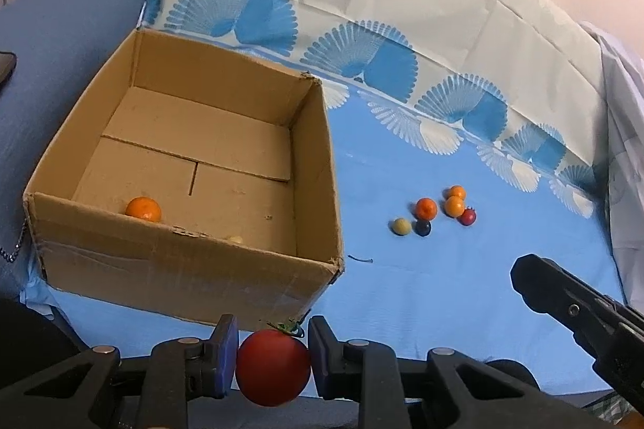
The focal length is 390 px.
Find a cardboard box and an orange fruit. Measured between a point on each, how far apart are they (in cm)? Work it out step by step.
Cardboard box: at (217, 134), depth ≈ 54.2 cm
Orange fruit: at (142, 207), depth ≈ 38.1 cm
Offset across the image ≈ 12.6 cm
Depth offset = 54.2 - 38.1 = 16.1 cm
Total distance = √(offset across the image² + depth offset²) = √(12.6² + 16.1²) = 20.4 cm
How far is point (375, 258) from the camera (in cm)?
53.0
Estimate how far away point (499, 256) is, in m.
0.632
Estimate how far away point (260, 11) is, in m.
0.692
